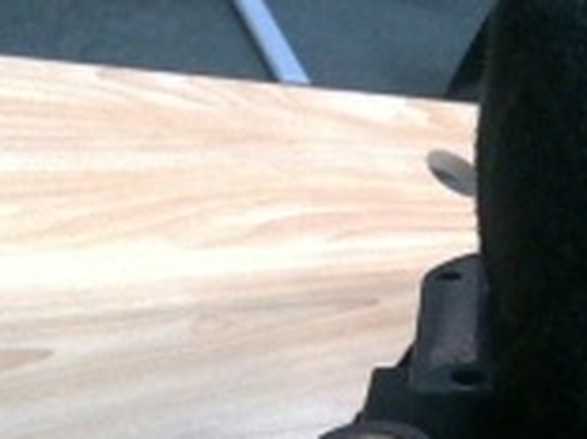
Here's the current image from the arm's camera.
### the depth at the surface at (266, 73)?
173.6cm

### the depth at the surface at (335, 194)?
51.3cm

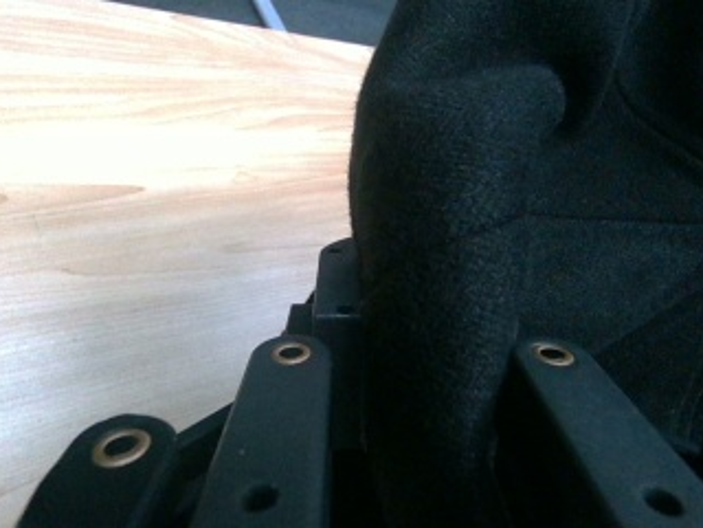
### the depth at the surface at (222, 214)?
31.6cm

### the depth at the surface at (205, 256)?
29.1cm

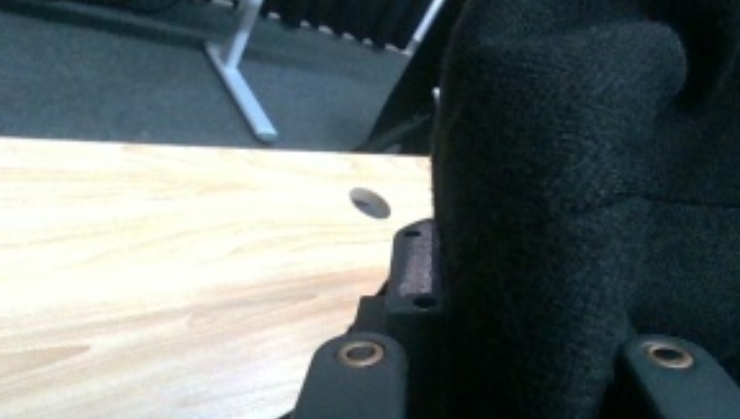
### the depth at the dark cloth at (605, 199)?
7.3cm

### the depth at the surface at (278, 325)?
42.5cm

